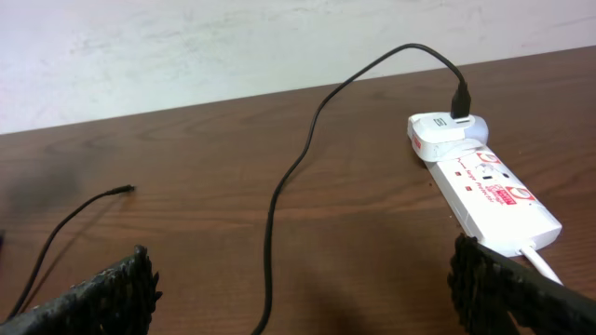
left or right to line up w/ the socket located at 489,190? Right for the socket located at 489,190.
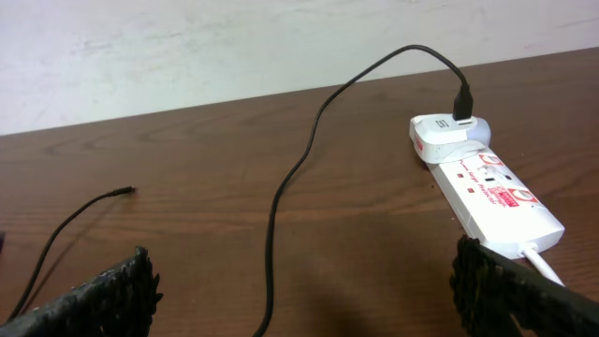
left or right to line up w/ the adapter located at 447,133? Right for the adapter located at 447,133.
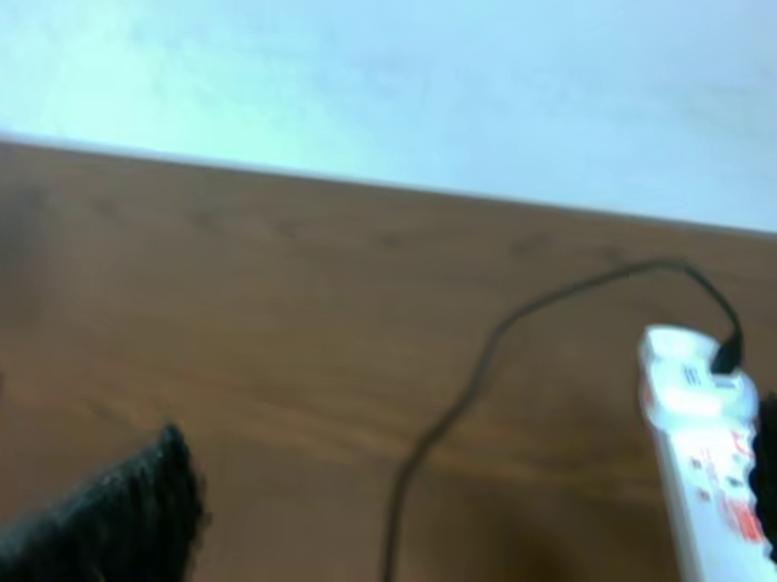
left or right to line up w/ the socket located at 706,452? Right for the socket located at 706,452.
